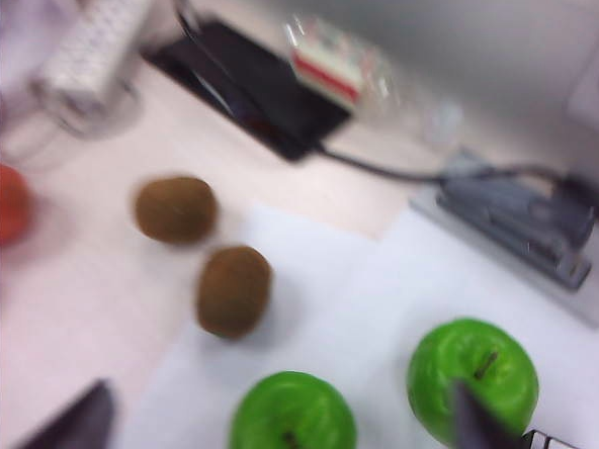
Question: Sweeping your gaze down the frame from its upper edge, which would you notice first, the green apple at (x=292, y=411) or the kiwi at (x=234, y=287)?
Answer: the kiwi

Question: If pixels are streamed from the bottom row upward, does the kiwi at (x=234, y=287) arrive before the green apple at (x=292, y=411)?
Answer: no

